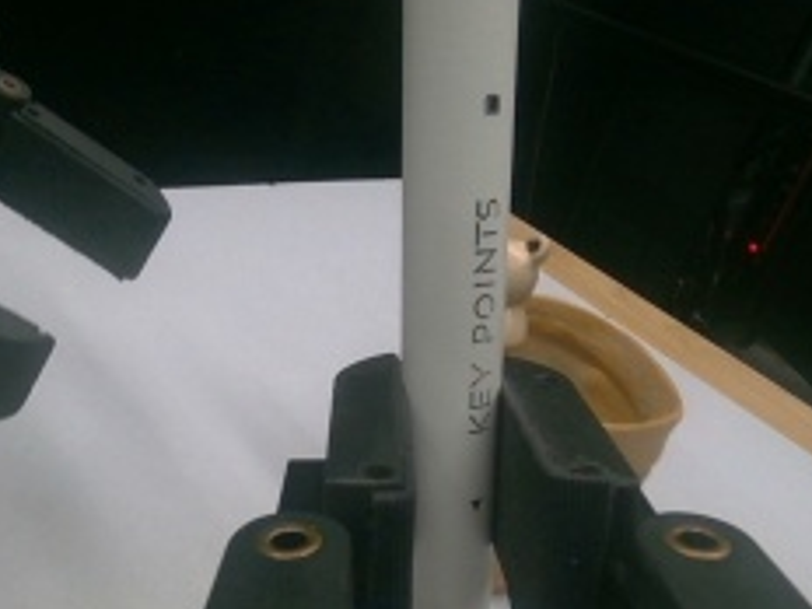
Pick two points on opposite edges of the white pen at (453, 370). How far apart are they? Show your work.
True span ≈ 1.2 cm
Edge pixels: (405, 370), (500, 371)
Span in the image = sqrt((500 - 405)^2 + (371 - 370)^2) = 95 px
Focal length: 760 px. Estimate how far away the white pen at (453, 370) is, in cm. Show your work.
Distance = focal length * true span / span in the image = 760 * 1.2 / 95 = 9.6 cm
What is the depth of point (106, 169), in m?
0.18
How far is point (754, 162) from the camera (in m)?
1.81
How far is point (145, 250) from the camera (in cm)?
18.7
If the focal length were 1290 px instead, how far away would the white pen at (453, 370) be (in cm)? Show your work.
Distance = focal length * true span / span in the image = 1290 * 1.2 / 95 = 16.3 cm
